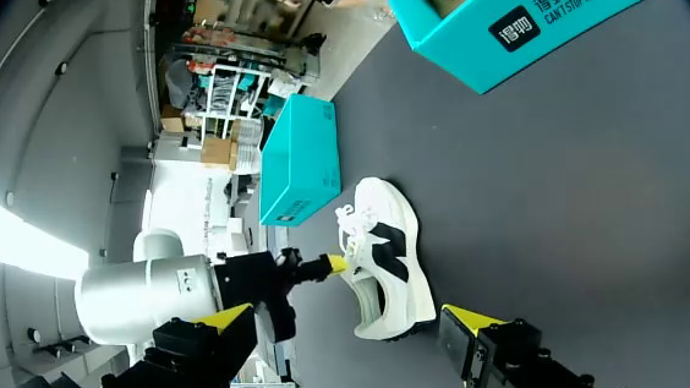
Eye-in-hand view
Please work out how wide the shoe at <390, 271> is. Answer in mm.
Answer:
113 millimeters
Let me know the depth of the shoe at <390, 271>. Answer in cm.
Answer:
36.8 centimeters
